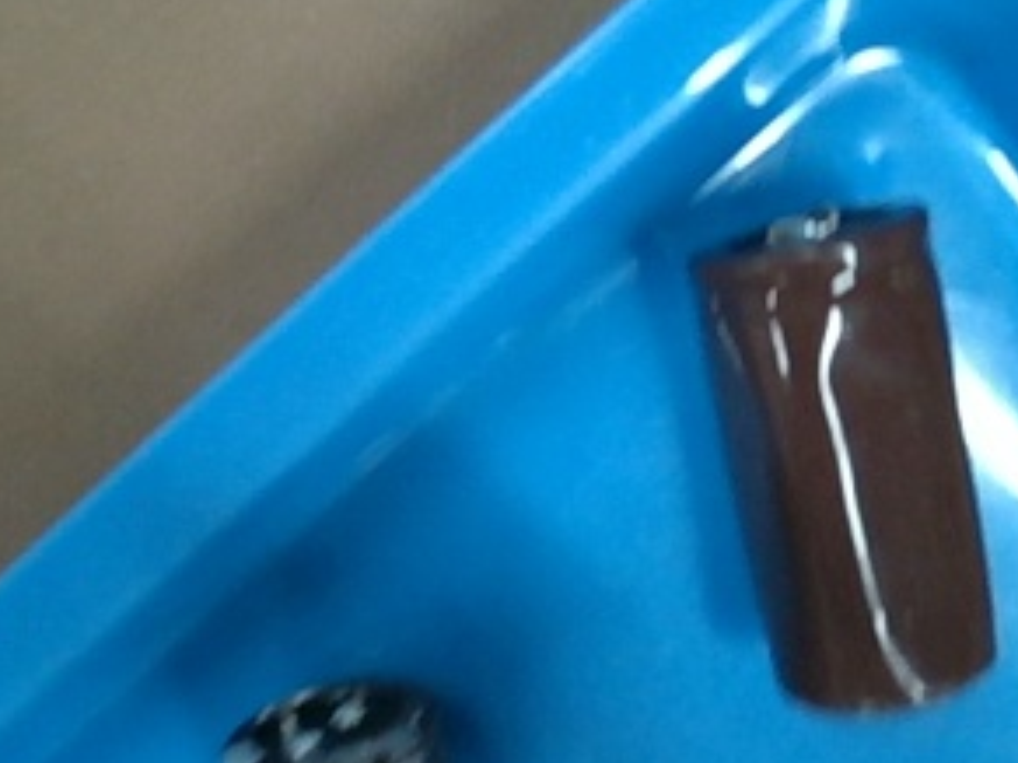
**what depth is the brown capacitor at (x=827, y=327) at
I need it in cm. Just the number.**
16

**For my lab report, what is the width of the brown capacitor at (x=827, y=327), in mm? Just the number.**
29

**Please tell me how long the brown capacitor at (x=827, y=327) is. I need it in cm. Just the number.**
6

